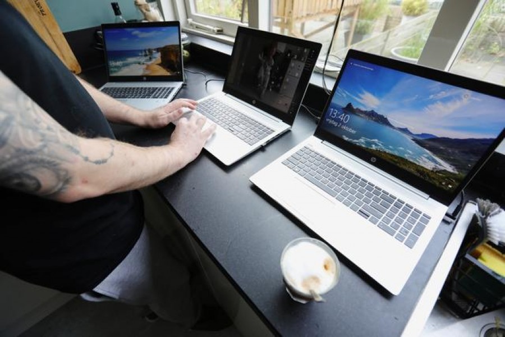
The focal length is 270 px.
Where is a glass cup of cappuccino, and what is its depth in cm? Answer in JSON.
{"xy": [309, 269], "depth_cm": 39.5}
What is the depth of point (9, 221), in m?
0.438
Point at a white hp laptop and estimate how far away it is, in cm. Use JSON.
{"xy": [258, 92], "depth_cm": 74.0}
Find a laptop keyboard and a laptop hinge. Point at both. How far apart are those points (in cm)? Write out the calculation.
Laptop keyboard: at (361, 196), depth: about 52.0 cm
Laptop hinge: at (377, 171), depth: about 56.4 cm
Difference across the image: about 7.2 cm
Depth difference = 56.4 - 52.0 = 4.4 cm
Total distance = sqrt(difference across the image^2 + depth difference^2) = sqrt(7.2^2 + 4.4^2) = 8.4 cm
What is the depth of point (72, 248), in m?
0.497
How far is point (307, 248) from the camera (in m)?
0.411
